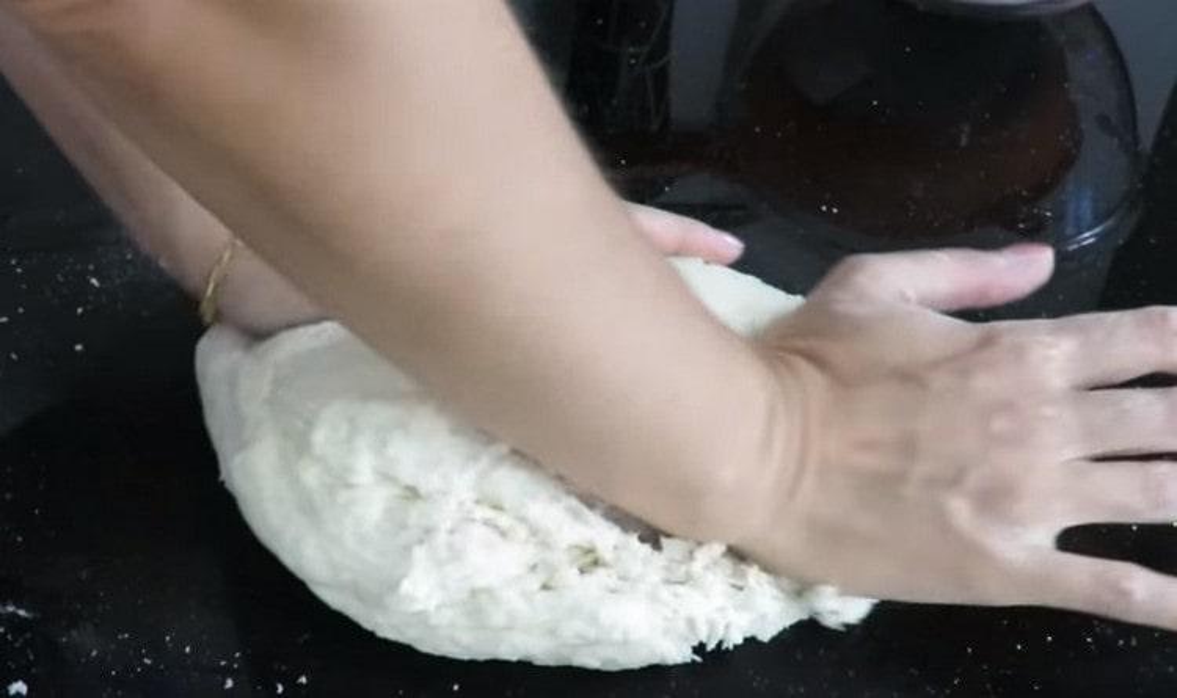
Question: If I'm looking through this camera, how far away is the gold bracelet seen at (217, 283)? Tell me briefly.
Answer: Somewhere near 756 mm.

